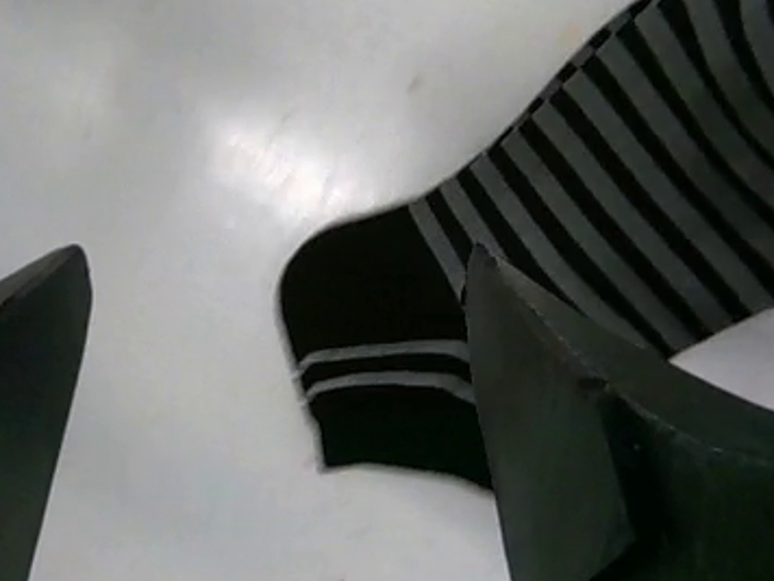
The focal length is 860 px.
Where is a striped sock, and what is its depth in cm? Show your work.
Pixel: (757, 120)
Edges: (557, 79), (711, 334)
Apparent size = sqrt((711 - 557)**2 + (334 - 79)**2) = 298 px
Physical size ~ 7.8 cm
Distance from the camera = focal length * physical size / apparent size = 860 * 7.8 / 298 = 22.5 cm
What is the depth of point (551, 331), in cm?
10.4
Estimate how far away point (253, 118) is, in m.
0.26
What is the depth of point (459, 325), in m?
0.25
